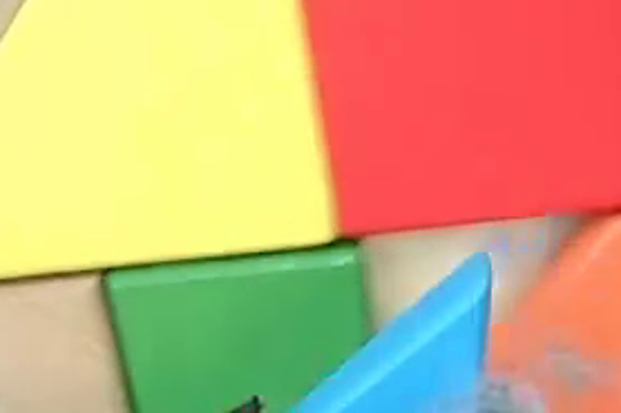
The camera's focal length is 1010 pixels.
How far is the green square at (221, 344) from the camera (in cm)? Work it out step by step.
True span: about 3.5 cm
Edge pixels: (123, 364), (366, 316)
Apparent span = sqrt((366 - 123)^2 + (364 - 316)^2) = 248 px
Depth = focal length * true span / apparent span = 1010 * 3.5 / 248 = 14.3 cm
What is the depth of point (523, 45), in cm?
12.1
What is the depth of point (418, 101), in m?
0.12
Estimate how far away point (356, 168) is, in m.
0.13
